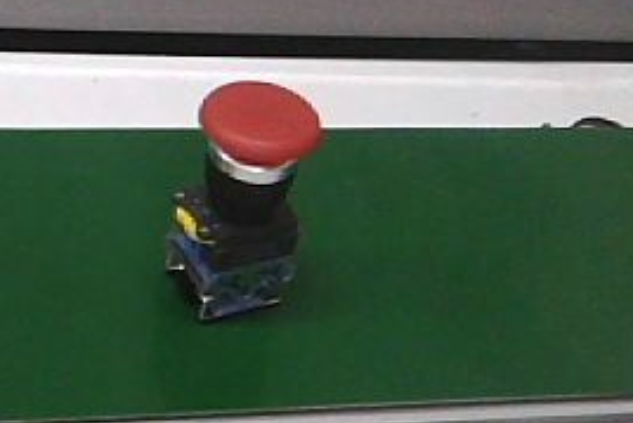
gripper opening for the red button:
0.036 m
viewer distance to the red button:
0.347 m
